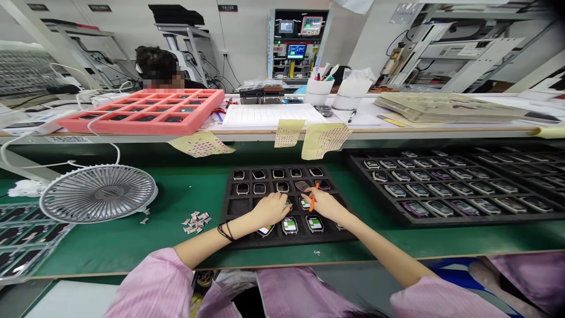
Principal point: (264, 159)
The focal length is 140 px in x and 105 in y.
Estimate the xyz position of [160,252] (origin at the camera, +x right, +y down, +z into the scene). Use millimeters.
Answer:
(-187, 221, 253)

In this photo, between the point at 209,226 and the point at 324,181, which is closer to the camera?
the point at 209,226

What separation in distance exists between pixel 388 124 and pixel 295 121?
0.921 feet

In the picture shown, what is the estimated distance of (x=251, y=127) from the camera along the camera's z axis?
378 mm

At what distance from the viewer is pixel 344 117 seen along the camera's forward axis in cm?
43.6

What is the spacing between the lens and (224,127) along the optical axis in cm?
37.2

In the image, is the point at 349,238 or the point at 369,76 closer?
the point at 349,238

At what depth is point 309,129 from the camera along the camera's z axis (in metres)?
0.373

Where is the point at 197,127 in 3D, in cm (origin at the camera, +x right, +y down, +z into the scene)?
(-17.6, -11.5, 36.9)

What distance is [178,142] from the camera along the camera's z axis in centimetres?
39.8

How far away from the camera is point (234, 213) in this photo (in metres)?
0.388

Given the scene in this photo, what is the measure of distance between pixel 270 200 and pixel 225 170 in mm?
249

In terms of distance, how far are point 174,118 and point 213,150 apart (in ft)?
0.485

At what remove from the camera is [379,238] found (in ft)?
0.896

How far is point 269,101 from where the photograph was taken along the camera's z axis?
0.622 m

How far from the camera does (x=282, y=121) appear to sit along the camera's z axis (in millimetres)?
341

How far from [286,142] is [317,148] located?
0.107m

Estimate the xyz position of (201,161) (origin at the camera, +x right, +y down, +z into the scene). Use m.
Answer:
(-0.301, 0.011, 0.669)

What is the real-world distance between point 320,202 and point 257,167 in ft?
0.905

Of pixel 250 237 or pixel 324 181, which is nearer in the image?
pixel 250 237

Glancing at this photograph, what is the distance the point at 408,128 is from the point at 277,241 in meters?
0.530
